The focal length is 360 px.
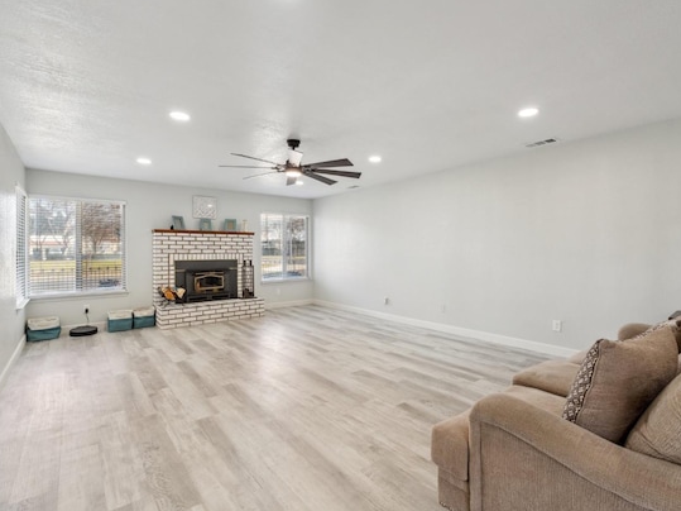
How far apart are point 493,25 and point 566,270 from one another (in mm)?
3233

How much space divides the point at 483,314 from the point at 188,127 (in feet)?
14.4

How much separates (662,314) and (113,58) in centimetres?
526

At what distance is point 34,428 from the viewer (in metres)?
2.84

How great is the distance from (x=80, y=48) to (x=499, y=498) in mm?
3343

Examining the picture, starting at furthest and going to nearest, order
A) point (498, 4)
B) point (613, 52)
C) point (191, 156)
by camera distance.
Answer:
point (191, 156), point (613, 52), point (498, 4)

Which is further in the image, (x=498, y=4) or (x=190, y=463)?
(x=190, y=463)

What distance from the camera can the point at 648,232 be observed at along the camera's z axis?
3.55m

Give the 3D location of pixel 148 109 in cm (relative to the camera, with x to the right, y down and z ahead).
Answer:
(-170, -130, 335)

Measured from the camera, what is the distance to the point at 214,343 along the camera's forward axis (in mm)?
5142

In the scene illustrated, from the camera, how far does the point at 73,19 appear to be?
2.10m

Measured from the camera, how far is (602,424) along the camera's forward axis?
1212 millimetres

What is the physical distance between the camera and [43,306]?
19.0 feet

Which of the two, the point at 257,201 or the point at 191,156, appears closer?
the point at 191,156

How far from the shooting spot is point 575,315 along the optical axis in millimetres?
4108

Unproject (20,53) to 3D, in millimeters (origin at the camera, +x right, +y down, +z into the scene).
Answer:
(-2060, -1307, 2488)

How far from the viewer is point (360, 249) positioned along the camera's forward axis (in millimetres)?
7370

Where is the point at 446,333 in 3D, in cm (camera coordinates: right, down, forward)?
(167, 121, 552)

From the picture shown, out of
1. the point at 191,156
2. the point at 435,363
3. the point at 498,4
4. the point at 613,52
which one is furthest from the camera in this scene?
the point at 191,156

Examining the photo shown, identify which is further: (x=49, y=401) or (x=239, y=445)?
(x=49, y=401)

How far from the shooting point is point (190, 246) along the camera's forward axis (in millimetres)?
6939

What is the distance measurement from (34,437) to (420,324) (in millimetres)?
4870

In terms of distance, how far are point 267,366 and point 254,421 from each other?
132cm
